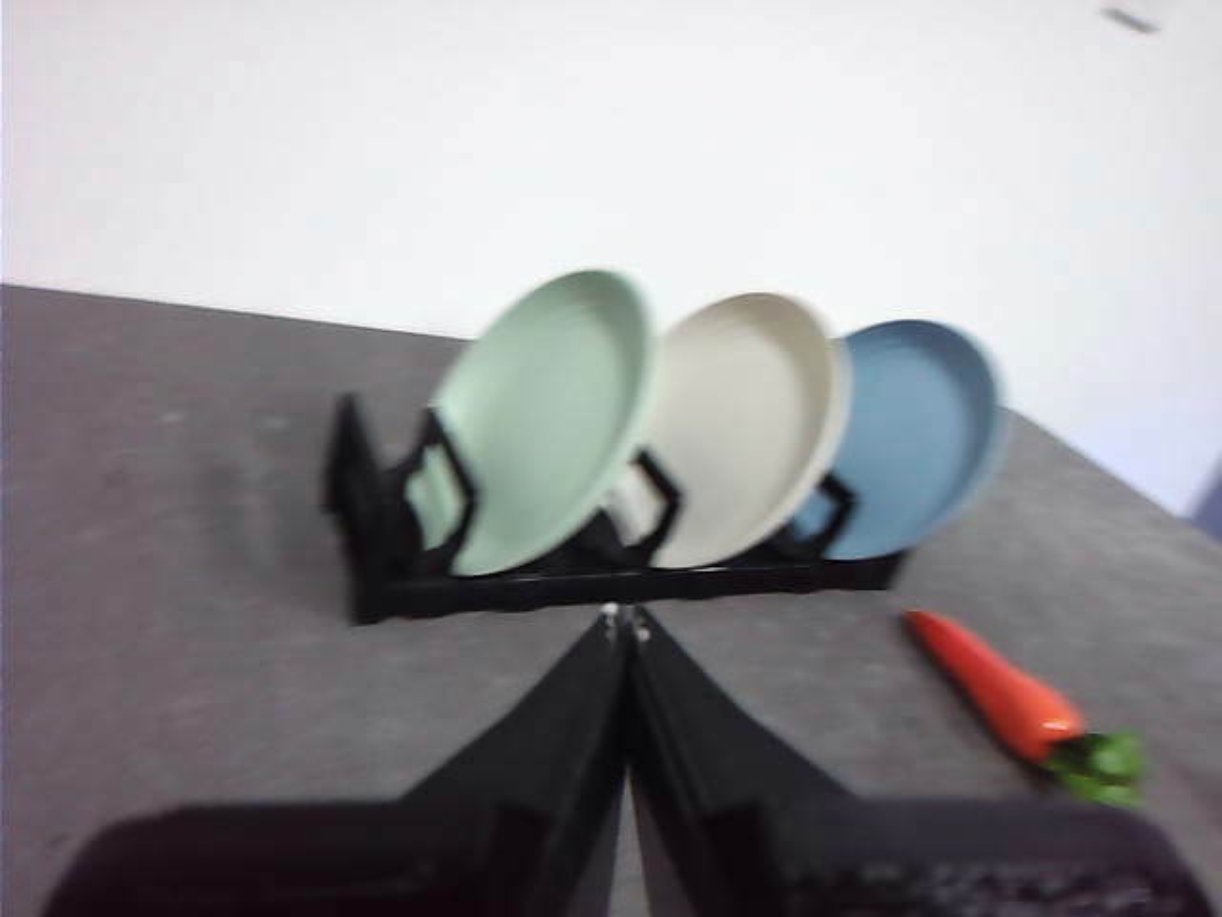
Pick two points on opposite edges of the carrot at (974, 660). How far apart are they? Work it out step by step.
Real size ≈ 12.0 cm
Edge pixels: (926, 612), (1056, 741)
Size in pixels = √((1056 - 926)² + (741 - 612)²) = 183 px
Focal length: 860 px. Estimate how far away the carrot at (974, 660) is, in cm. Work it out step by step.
Distance from the camera = focal length · real size / size in pixels = 860 · 12.0 / 183 = 56.4 cm
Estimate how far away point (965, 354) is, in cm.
64.5
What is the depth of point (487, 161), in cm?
76.4
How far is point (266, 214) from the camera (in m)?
0.716
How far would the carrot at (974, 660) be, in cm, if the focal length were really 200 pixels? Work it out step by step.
Distance from the camera = focal length · real size / size in pixels = 200 · 12.0 / 183 = 13.1 cm
